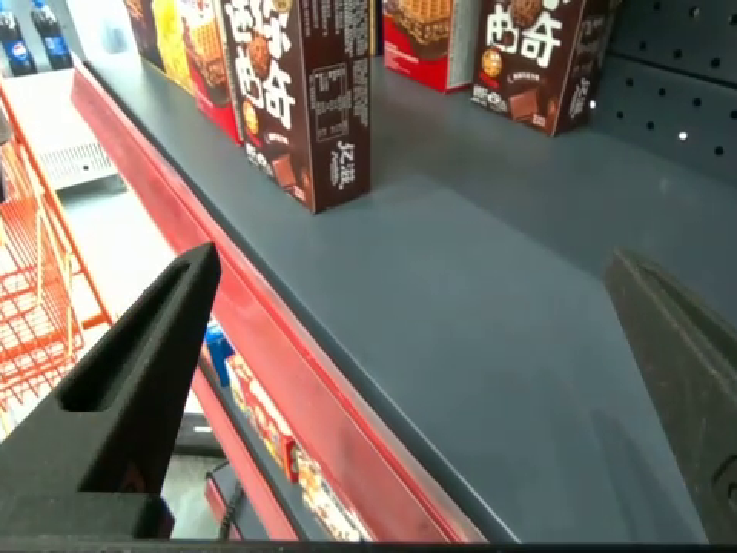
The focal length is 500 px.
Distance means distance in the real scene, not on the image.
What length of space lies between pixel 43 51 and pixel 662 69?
6.092 ft

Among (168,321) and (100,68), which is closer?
(168,321)

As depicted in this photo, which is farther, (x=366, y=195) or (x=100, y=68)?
(x=100, y=68)

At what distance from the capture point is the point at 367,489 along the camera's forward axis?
21.4 cm

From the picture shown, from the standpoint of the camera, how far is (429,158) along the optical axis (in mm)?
378

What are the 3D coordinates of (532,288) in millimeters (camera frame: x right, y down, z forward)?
(89, 6, 269)

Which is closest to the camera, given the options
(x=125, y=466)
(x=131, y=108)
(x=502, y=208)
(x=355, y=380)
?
(x=125, y=466)

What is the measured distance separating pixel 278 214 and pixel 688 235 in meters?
0.255

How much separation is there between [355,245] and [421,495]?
0.511ft

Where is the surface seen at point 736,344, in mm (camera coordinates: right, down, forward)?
(66, 12, 87)

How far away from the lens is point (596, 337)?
24.2 cm

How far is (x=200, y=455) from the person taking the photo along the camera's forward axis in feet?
3.616

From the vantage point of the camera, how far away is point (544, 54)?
39.1 centimetres

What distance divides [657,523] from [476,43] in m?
0.393

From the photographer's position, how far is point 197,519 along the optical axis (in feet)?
3.271

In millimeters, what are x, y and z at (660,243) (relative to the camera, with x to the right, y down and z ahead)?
(174, -20, 292)

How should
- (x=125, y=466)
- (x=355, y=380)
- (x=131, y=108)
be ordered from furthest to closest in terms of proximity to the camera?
1. (x=131, y=108)
2. (x=355, y=380)
3. (x=125, y=466)

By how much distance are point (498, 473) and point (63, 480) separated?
0.163m

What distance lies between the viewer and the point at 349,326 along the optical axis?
0.252 meters

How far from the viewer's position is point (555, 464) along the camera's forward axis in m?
0.194

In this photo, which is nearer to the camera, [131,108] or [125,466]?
[125,466]

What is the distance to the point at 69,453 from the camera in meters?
0.069

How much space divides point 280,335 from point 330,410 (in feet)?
0.171
